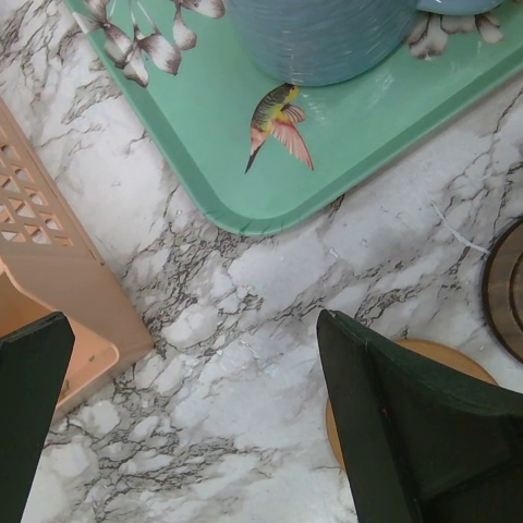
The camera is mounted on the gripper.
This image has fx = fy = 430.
(1) In which direction and by how much should the end effector translate sideways to align with the teal floral tray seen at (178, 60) in centimeters? Count right as positive.
Solution: -1.4
(2) What is the fingertip distance to the blue cup seen at (308, 43) in centimeters?
Solution: 13.9
(3) How far forward must the end effector still travel before its fingertips come level with the teal floral tray in centimeters?
Solution: 19.2
